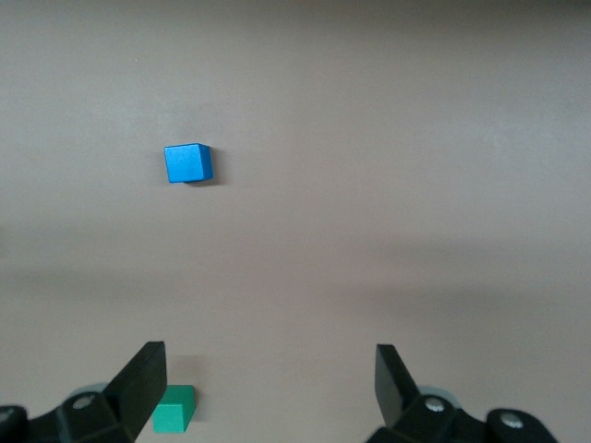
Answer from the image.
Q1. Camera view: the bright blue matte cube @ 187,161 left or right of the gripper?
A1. left

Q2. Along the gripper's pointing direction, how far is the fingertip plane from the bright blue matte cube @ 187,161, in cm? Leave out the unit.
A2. 33.1

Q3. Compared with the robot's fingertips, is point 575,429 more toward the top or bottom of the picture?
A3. bottom

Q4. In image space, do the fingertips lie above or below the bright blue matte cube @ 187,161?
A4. below

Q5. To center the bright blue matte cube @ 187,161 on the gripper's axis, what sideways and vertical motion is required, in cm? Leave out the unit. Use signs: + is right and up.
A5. (-13.4, 10.6)

